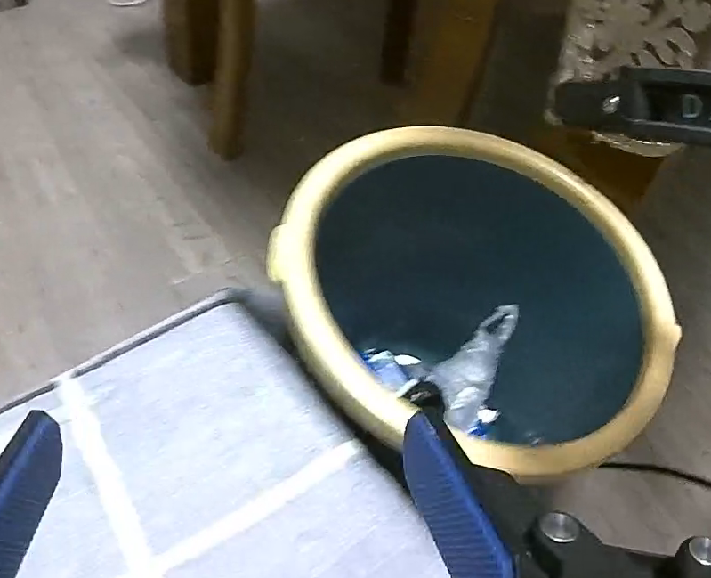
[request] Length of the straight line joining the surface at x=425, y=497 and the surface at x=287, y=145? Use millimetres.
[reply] It comes to 727 millimetres.
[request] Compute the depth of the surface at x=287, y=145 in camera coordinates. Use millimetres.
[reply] The surface at x=287, y=145 sits about 781 millimetres away.
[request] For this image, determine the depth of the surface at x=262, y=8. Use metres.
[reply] About 1.090 metres from the camera.
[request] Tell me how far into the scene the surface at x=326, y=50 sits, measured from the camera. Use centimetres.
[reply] 99.3 centimetres, roughly.
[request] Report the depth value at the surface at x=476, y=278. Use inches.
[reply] About 18.8 inches.
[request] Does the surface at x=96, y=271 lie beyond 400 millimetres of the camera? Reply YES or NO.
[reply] YES
